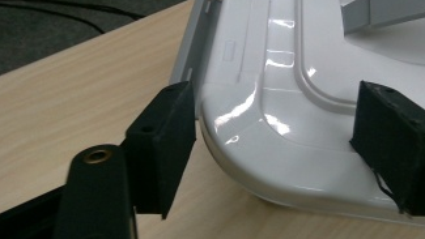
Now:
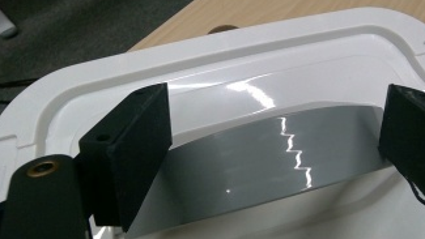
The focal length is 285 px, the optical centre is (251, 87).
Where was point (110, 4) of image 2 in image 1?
out of view
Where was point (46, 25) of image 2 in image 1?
out of view
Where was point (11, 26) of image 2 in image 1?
out of view
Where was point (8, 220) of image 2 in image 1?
on the gripper
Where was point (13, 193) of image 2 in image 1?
on the gripper
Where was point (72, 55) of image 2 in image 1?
out of view
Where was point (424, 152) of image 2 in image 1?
on the gripper
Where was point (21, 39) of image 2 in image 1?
out of view
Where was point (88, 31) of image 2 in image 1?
out of view
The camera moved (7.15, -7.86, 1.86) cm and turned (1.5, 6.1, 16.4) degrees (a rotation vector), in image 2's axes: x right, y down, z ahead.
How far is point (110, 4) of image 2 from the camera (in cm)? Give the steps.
In image 1: out of view, so can't triangulate
Depth ≈ 138.9 cm
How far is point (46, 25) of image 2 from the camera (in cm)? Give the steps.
In image 1: out of view, so can't triangulate
Depth ≈ 130.9 cm
